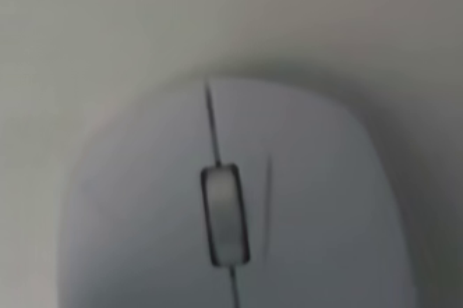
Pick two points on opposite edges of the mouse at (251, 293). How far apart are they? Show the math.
Real size ≈ 6.0 cm
Opposite edges: (59, 293), (417, 293)
Size in pixels = 417 - 59 = 358 px
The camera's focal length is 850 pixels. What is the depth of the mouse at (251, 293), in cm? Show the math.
Depth = focal length · real size / size in pixels = 850 · 6.0 / 358 = 14.2 cm
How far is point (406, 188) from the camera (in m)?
0.16
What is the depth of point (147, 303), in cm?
13.7
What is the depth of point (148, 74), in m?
0.16
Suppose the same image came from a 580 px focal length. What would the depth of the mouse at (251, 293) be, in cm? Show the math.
Depth = focal length · real size / size in pixels = 580 · 6.0 / 358 = 9.7 cm
